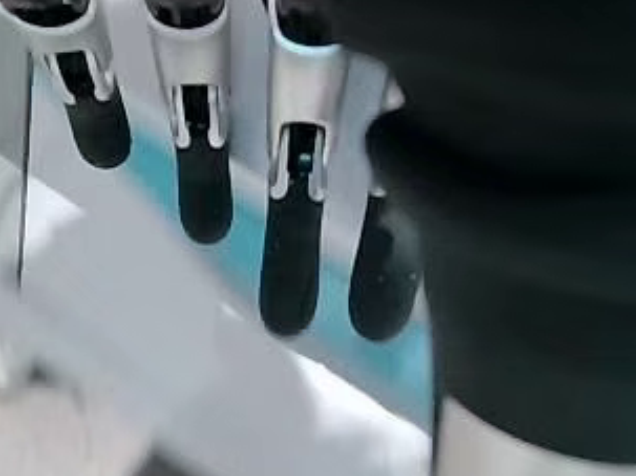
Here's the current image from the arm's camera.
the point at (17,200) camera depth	439 millimetres
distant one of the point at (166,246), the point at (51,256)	The point at (51,256)
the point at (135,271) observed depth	420 millimetres
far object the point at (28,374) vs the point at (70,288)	The point at (28,374)
